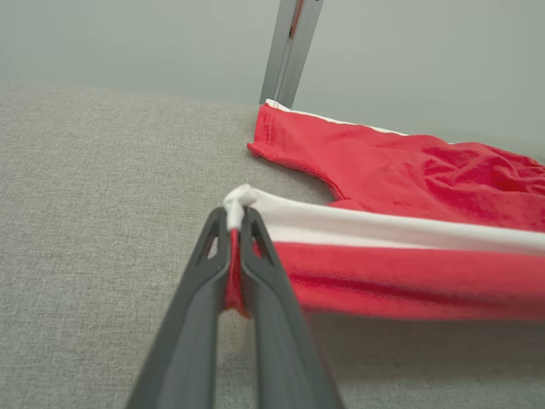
Operator: What's the distance from my viewpoint to the garment located at x=395, y=238? Round it.
Robot: 12 centimetres
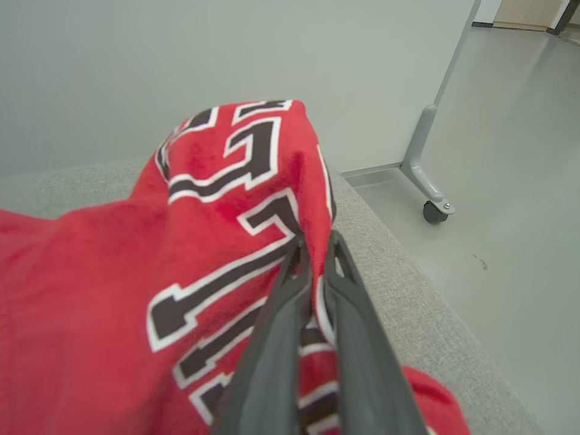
Operator: What's the distance from my viewpoint to pixel x=80, y=161? Round it.
Robot: 50 centimetres
